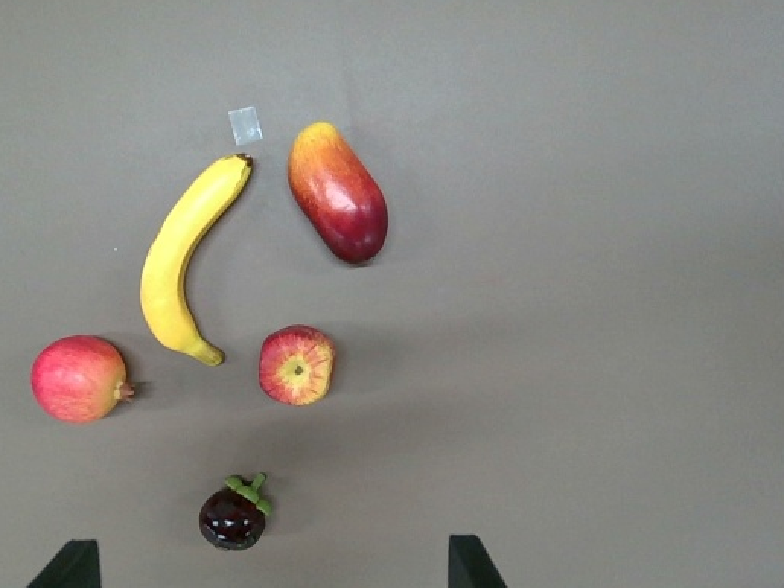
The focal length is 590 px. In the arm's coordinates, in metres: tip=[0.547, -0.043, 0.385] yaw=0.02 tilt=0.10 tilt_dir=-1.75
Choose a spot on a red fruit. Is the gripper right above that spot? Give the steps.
Red fruit: at (299, 352)
Spot straight below the gripper: (313, 315)
Gap right in the image ≈ -0.011 m
Gap up in the image ≈ -0.022 m
Image right, in the arm's axes = (cos(yaw), sin(yaw)) = (cos(0.02), sin(0.02)) = (1.000, 0.020)
Image up, in the arm's axes = (-sin(yaw), cos(yaw)) = (-0.020, 1.000)
Move = gap right × image right + gap up × image up = -0.011 × (1.000, 0.020) + (-0.022) × (-0.020, 1.000) = (-0.011, -0.022) m
Goal = tip + move = (0.547, -0.043) + (-0.011, -0.022) = (0.536, -0.065) m
Distance to move = √((-0.011)² + (-0.022)²) = 0.025 m
Lined up (within 0.02 m)? 0.025 ≥ 0.02, so no
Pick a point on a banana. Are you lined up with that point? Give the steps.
Banana: at (221, 183)
Spot straight below the gripper: (313, 315)
Gap right in the image ≈ -0.075 m
Gap up in the image ≈ 0.119 m
Image right, in the arm's axes = (cos(yaw), sin(yaw)) = (cos(0.02), sin(0.02)) = (1.000, 0.020)
Image up, in the arm's axes = (-sin(yaw), cos(yaw)) = (-0.020, 1.000)
Move = gap right × image right + gap up × image up = -0.075 × (1.000, 0.020) + 0.119 × (-0.020, 1.000) = (-0.077, 0.117) m
Goal = tip + move = (0.547, -0.043) + (-0.077, 0.117) = (0.470, 0.074) m
Distance to move = √((-0.077)² + 0.117²) = 0.140 m
Lined up (within 0.02 m)? 0.140 ≥ 0.02, so no
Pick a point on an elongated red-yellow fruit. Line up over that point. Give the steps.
Elongated red-yellow fruit: at (332, 185)
Spot straight below the gripper: (313, 315)
Gap right in the image ≈ 0.018 m
Gap up in the image ≈ 0.115 m
Image right, in the arm's axes = (cos(yaw), sin(yaw)) = (cos(0.02), sin(0.02)) = (1.000, 0.020)
Image up, in the arm's axes = (-sin(yaw), cos(yaw)) = (-0.020, 1.000)
Move = gap right × image right + gap up × image up = 0.018 × (1.000, 0.020) + 0.115 × (-0.020, 1.000) = (0.016, 0.115) m
Goal = tip + move = (0.547, -0.043) + (0.016, 0.115) = (0.563, 0.072) m
Distance to move = √(0.016² + 0.115²) = 0.116 m
Already lined up (within 0.02 m)? 0.116 ≥ 0.02, so no
